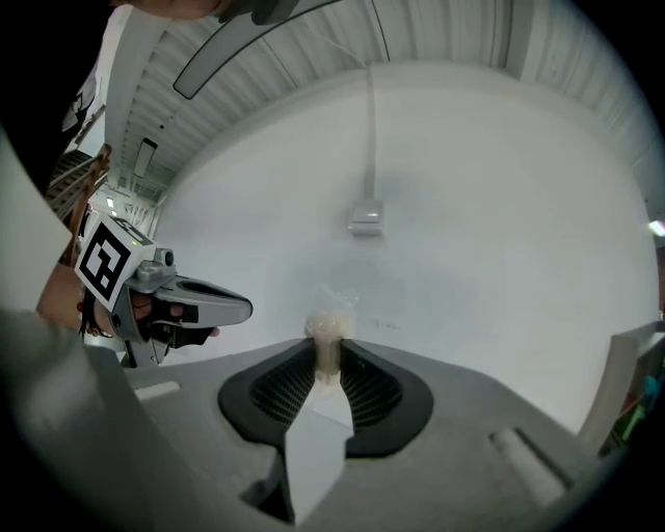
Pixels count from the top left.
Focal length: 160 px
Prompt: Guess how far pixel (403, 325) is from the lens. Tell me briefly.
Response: About 0.333 meters.

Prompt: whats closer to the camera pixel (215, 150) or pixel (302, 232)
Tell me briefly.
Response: Pixel (302, 232), it seems.

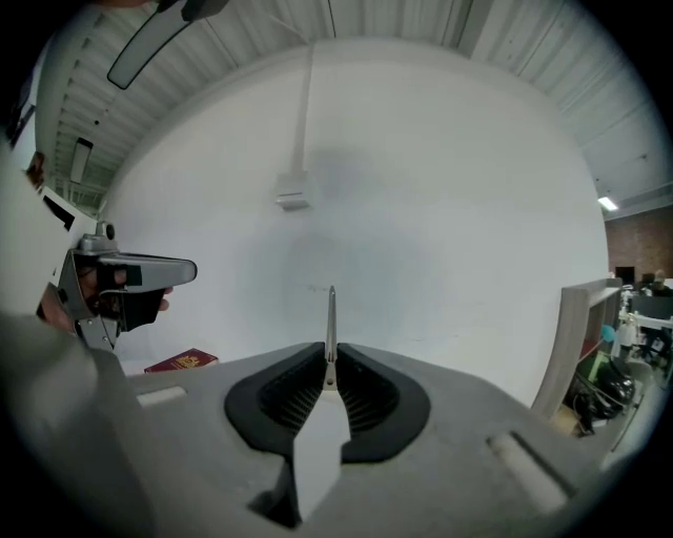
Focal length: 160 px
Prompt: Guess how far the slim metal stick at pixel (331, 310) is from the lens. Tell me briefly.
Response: About 0.392 meters.

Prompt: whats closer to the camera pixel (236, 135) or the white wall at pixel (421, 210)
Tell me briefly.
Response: The white wall at pixel (421, 210), it seems.

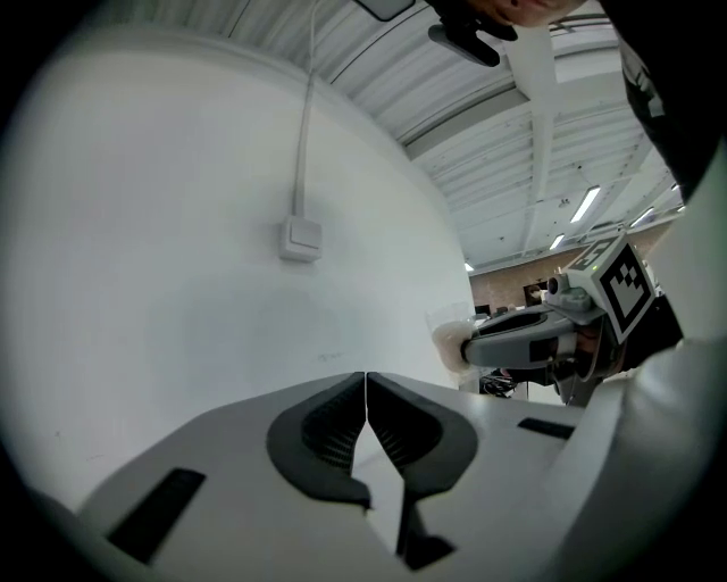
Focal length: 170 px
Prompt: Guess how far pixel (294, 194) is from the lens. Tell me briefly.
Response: About 0.385 meters.

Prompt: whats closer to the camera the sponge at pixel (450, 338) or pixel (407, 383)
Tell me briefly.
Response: Pixel (407, 383), it seems.

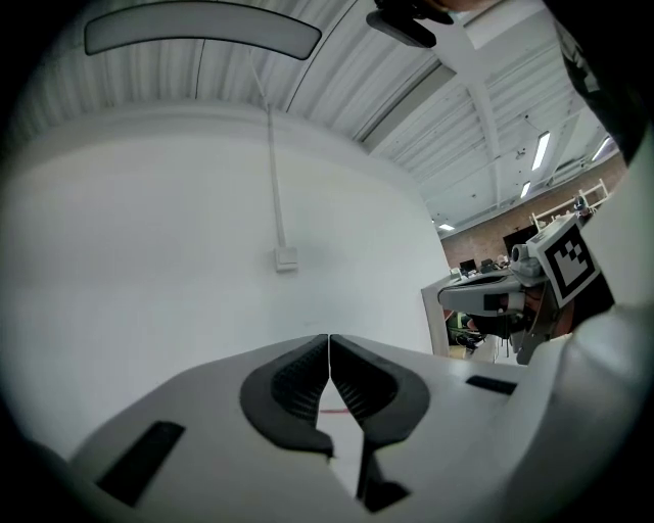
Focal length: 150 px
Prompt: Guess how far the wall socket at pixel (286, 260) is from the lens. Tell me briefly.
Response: About 0.562 meters.

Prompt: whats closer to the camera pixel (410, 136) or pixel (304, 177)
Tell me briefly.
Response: Pixel (304, 177), it seems.

